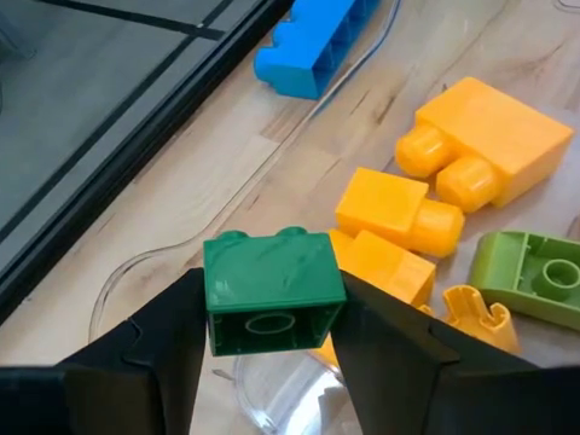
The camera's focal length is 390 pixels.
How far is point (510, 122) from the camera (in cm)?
19.7
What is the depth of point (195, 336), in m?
0.085
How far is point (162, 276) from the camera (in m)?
0.265
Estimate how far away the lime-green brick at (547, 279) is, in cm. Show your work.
Physical size ≈ 3.5 cm
Edge pixels: (539, 318), (556, 239)
Size in pixels = √((556 - 539)² + (318 - 239)²) = 81 px
Distance = focal length × physical size / size in pixels = 390 × 3.5 / 81 = 16.9 cm
